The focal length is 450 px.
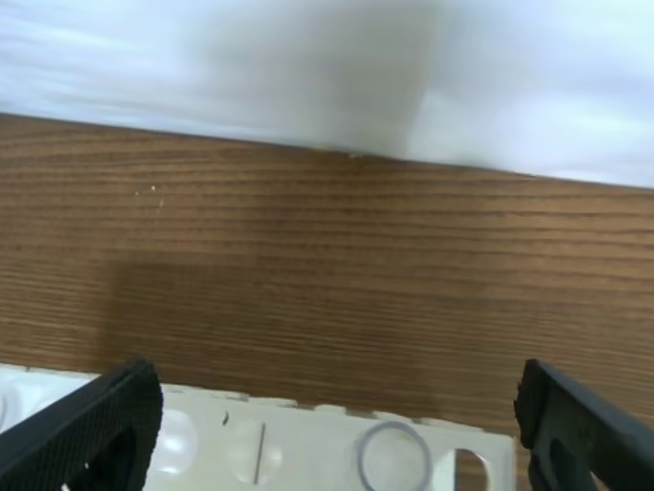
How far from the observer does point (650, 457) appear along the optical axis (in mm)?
59

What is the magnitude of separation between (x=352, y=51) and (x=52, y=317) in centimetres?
20.8

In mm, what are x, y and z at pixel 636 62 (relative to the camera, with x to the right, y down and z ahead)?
(127, -75, 179)

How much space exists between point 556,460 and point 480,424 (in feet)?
0.490

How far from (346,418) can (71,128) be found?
25.5cm

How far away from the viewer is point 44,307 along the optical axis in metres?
0.245

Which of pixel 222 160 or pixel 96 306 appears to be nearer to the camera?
pixel 96 306

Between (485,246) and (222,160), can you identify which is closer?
(485,246)

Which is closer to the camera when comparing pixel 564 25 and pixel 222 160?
pixel 564 25

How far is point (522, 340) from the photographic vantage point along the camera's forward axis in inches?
9.10

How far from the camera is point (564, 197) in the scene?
0.258 metres

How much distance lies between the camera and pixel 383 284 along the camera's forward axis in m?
0.243

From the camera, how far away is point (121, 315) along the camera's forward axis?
242mm

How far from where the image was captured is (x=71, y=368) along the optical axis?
23.4cm

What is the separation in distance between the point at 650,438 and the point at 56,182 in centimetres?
30.3

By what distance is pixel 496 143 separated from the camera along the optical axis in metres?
0.241

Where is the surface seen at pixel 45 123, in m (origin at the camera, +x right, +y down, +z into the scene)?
(-0.178, -0.077, 0.285)
